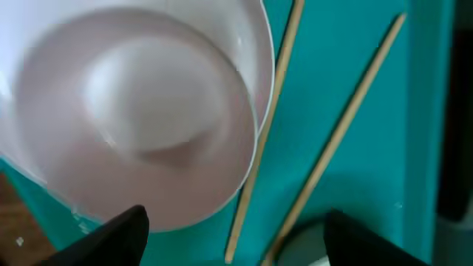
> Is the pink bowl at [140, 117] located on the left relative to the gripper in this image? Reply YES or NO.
YES.
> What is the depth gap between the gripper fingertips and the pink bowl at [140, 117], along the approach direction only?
83 mm.
